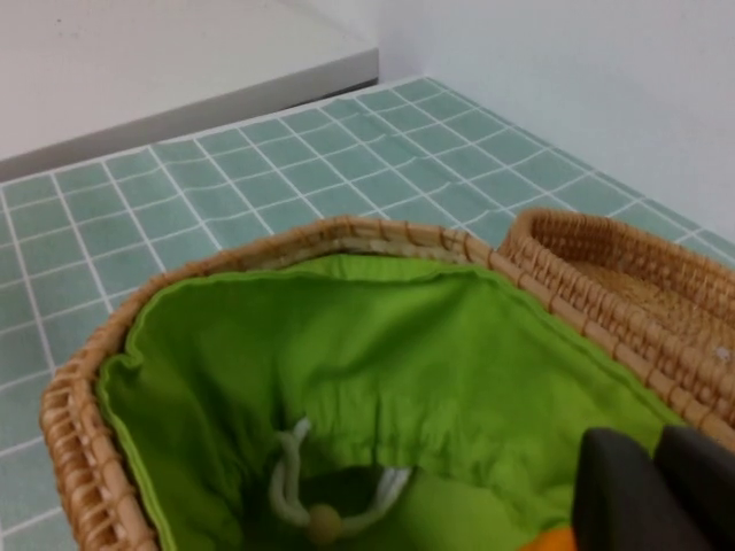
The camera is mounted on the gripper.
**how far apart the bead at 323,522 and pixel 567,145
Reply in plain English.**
Taking depth into account, the bead at 323,522 and pixel 567,145 are 38.0 centimeters apart.

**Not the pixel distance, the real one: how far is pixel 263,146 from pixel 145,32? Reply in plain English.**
Going straight from pixel 263,146 to pixel 145,32 covers 27.0 centimeters.

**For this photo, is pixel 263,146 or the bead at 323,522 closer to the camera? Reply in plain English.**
Between pixel 263,146 and the bead at 323,522, the one more in the foreground is the bead at 323,522.

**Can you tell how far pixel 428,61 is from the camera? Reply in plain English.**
Pixel 428,61 has a depth from the camera of 67.3 centimeters.

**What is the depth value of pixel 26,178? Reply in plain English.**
Looking through the camera, pixel 26,178 is about 50.5 centimeters away.

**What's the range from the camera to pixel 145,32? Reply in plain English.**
The camera sees pixel 145,32 at a depth of 70.9 centimeters.

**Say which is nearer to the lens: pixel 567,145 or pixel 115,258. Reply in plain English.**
From the camera's viewpoint, the closer of pixel 567,145 and pixel 115,258 is pixel 115,258.

